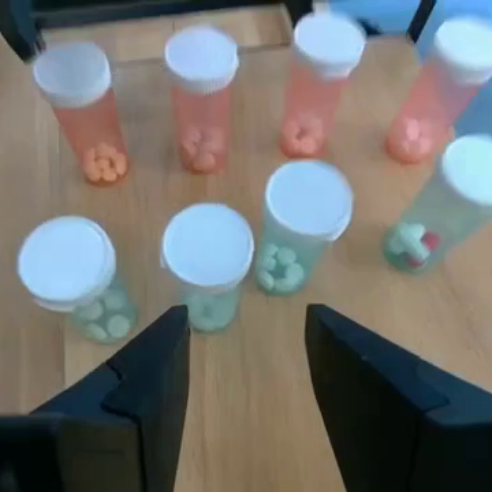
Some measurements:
### Is the bottle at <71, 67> narrow enough for gripper fingers that max out at 0.01 metres?
no

### If we moved the white cap at <69, 253> instead of the camera, which way sideways would it need to go to be horizontally centred in the photo?
right

### With respect to the image's vertical axis, is the bottle displaced down or up from the white cap at <69, 253>?
up

### Is a finger opening of 0.06 metres wide enough for the white cap at <69, 253>?
yes

